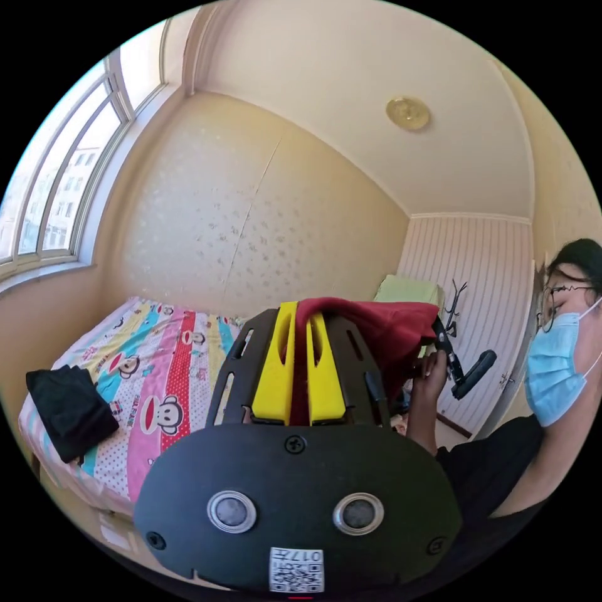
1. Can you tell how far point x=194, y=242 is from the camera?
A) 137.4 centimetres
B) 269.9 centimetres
A
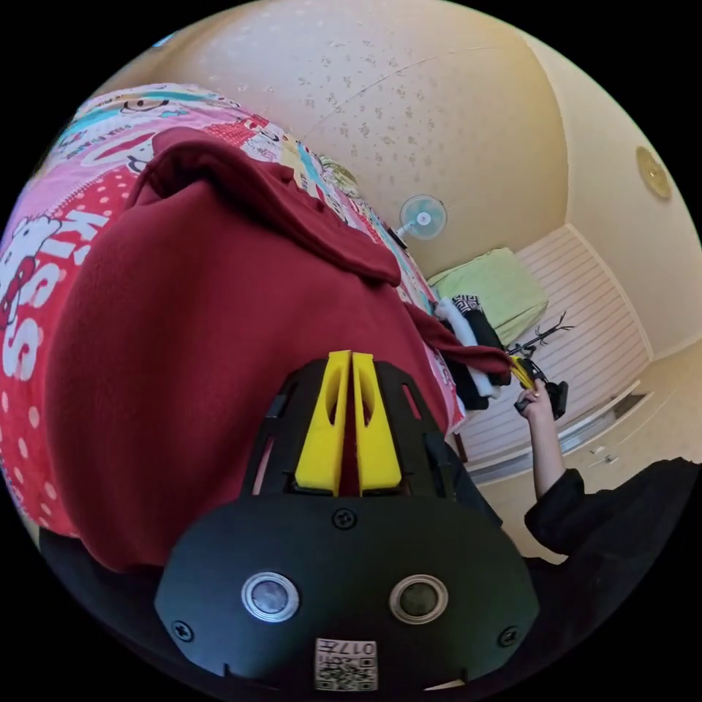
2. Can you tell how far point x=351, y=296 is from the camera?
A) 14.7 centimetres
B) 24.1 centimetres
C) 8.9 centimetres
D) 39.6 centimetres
B
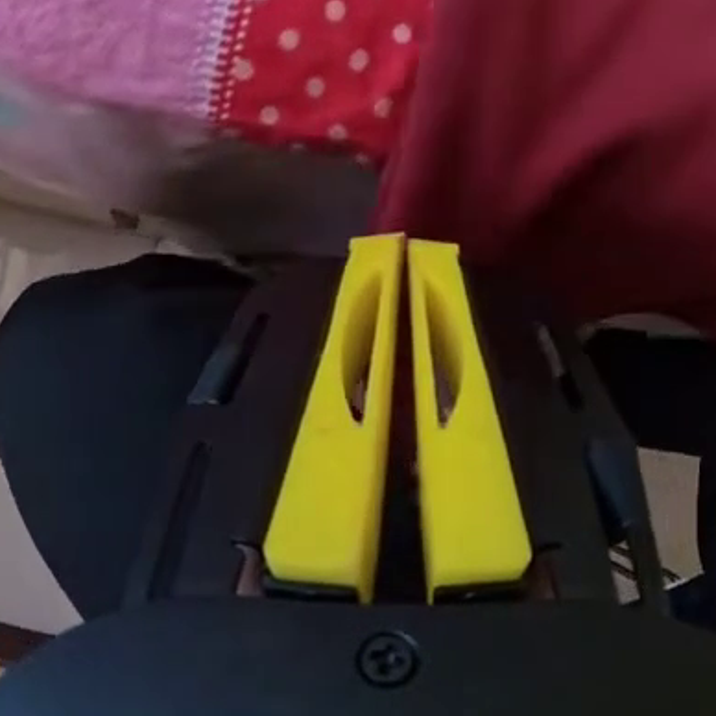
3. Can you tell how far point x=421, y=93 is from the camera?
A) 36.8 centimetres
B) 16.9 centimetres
B
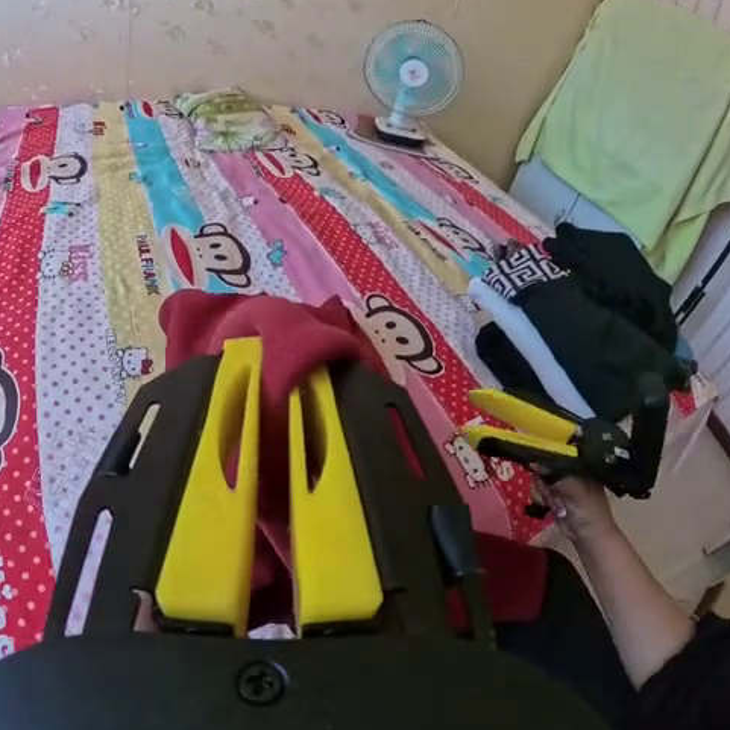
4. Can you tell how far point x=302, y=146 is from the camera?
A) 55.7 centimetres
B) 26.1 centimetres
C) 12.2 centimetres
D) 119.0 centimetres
D
